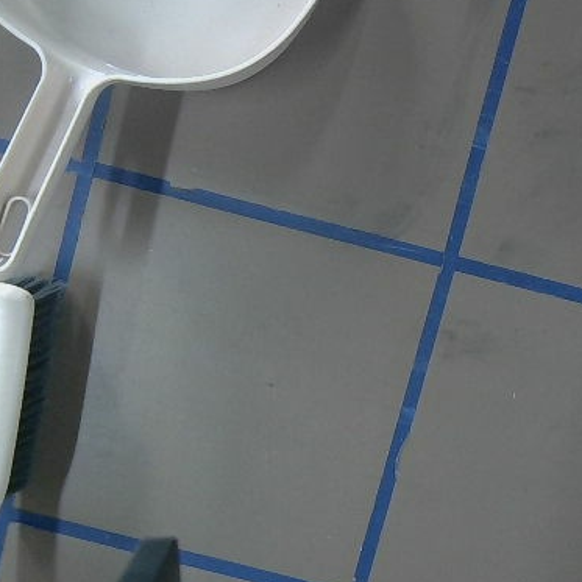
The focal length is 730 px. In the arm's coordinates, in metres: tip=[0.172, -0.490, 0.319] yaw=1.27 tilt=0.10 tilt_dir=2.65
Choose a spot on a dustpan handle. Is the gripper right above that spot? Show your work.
Dustpan handle: pixel (53, 120)
Where the gripper would land: (357, 374)
Error right in the image: about -0.169 m
Error up in the image: about 0.156 m
Image right, in the arm's axes = (cos(yaw), sin(yaw)) = (cos(1.27), sin(1.27)) = (0.296, 0.955)
Image up, in the arm's axes = (-sin(yaw), cos(yaw)) = (-0.955, 0.296)
Move = error right * image right + error up * image up = -0.169 * (0.296, 0.955) + 0.156 * (-0.955, 0.296) = (-0.199, -0.115) m
Target = tip + move = (0.172, -0.490) + (-0.199, -0.115) = (-0.027, -0.605) m
Distance to move = sqrt((-0.199)^2 + (-0.115)^2) = 0.230 m
Lined up (within 0.02 m)? 0.230 >= 0.02, so no
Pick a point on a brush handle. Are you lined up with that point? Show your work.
Brush handle: pixel (2, 308)
Where the gripper would land: (357, 374)
Error right in the image: about -0.208 m
Error up in the image: about 0.052 m
Image right, in the arm's axes = (cos(yaw), sin(yaw)) = (cos(1.27), sin(1.27)) = (0.296, 0.955)
Image up, in the arm's axes = (-sin(yaw), cos(yaw)) = (-0.955, 0.296)
Move = error right * image right + error up * image up = -0.208 * (0.296, 0.955) + 0.052 * (-0.955, 0.296) = (-0.111, -0.183) m
Target = tip + move = (0.172, -0.490) + (-0.111, -0.183) = (0.061, -0.673) m
Distance to move = sqrt((-0.111)^2 + (-0.183)^2) = 0.214 m
Lined up (within 0.02 m)? 0.214 >= 0.02, so no
